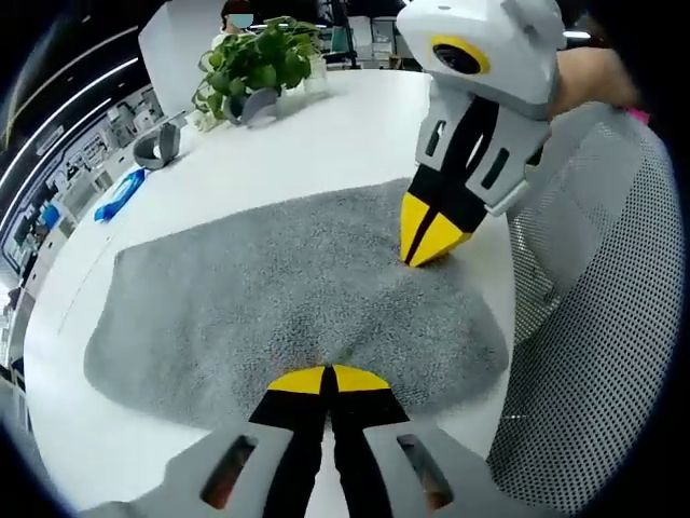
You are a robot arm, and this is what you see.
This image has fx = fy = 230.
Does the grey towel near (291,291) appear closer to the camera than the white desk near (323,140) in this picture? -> Yes.
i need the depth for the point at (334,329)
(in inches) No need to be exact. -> 5 inches.
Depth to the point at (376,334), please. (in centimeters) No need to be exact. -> 13 centimeters.
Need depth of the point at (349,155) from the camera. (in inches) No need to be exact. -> The depth is 11 inches.
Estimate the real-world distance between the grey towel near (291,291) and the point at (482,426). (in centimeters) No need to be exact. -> Roughly 15 centimeters in a straight line.
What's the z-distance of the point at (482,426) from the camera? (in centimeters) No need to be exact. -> 9 centimeters or so.
